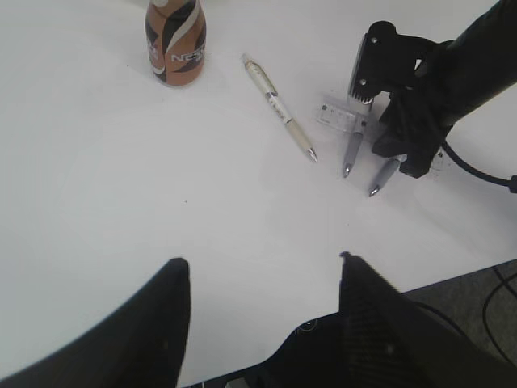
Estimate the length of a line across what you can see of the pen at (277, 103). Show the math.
True size ≈ 15.1 cm
Opposite edges: (243, 54), (317, 160)
Size in pixels = √((317 − 243)² + (160 − 54)²) = 129 px
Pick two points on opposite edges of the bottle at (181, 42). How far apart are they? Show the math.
True size ≈ 5.2 cm
Opposite edges: (148, 42), (204, 42)
Size in pixels = 204 − 148 = 56 px
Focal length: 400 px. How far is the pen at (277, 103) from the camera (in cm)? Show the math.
Depth = focal length × true size ÷ size in pixels = 400 × 15.1 ÷ 129 = 46.8 cm
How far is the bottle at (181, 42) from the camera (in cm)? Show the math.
Depth = focal length × true size ÷ size in pixels = 400 × 5.2 ÷ 56 = 37.1 cm
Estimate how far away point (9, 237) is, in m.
0.375
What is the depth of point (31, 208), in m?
0.384
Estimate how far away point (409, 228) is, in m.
0.456
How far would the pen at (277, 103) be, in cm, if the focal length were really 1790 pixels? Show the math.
Depth = focal length × true size ÷ size in pixels = 1790 × 15.1 ÷ 129 = 209.5 cm
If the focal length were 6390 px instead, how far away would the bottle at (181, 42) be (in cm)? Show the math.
Depth = focal length × true size ÷ size in pixels = 6390 × 5.2 ÷ 56 = 593.4 cm
